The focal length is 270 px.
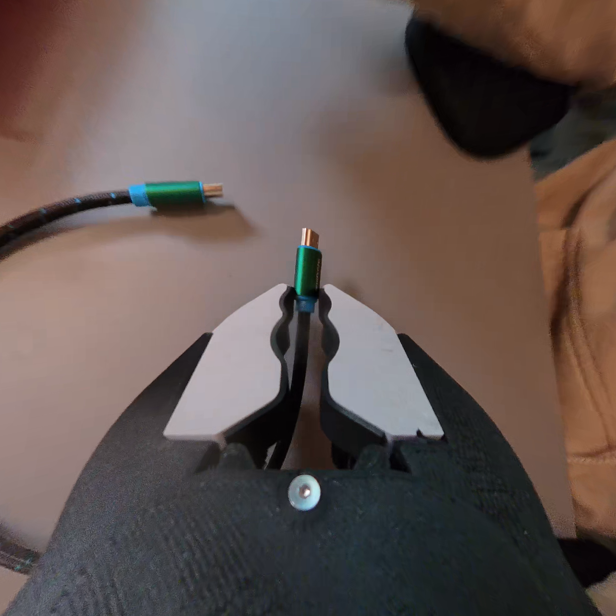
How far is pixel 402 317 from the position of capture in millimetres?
184

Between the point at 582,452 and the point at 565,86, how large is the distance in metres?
0.30

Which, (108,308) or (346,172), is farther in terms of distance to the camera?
(346,172)

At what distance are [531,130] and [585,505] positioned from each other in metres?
0.32

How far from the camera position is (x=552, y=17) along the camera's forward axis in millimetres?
167

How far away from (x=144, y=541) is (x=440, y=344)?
0.626 ft

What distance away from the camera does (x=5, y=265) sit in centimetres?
12.2

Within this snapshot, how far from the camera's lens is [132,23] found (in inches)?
5.71

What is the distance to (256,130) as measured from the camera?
0.16 metres

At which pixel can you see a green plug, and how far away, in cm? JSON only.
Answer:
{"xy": [308, 272], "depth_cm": 12.8}

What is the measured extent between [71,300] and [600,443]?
376 millimetres

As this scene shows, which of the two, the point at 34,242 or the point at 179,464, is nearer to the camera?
the point at 179,464

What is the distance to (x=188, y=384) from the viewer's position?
75 mm

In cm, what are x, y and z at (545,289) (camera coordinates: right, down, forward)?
(20.5, -1.6, 23.4)

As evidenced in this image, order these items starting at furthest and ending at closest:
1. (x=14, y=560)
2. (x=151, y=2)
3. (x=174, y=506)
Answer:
(x=151, y=2) → (x=14, y=560) → (x=174, y=506)

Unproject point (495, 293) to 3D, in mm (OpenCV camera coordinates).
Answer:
(145, -11, 211)

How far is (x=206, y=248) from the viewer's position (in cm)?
14.9

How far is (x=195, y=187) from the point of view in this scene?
135mm

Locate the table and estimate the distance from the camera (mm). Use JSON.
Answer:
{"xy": [385, 229], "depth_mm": 185}
